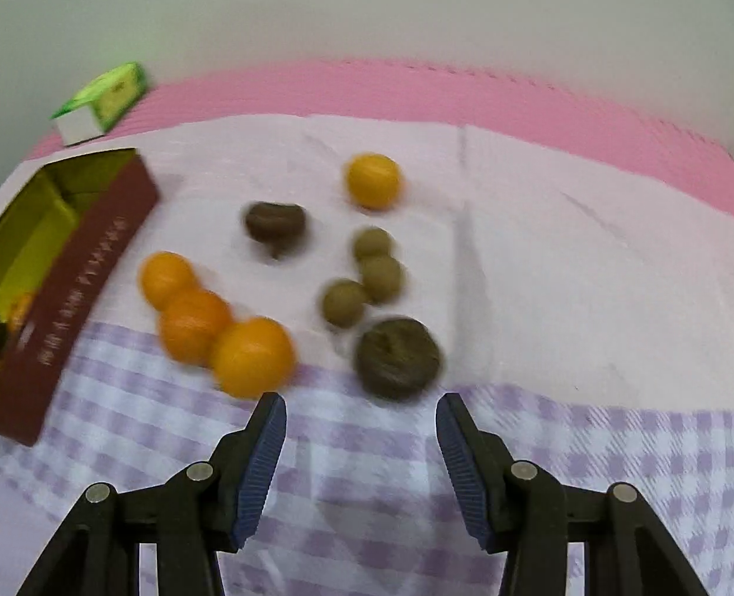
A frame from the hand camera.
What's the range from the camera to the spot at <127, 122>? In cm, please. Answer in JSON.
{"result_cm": 37.3}

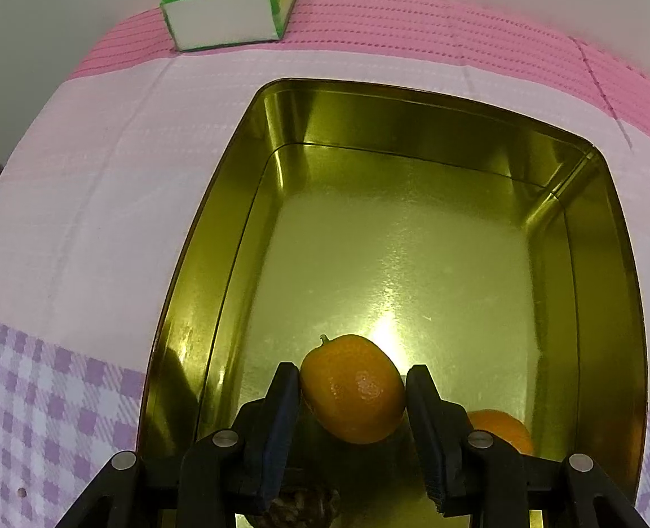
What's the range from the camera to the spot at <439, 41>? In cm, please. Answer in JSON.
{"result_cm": 24.1}

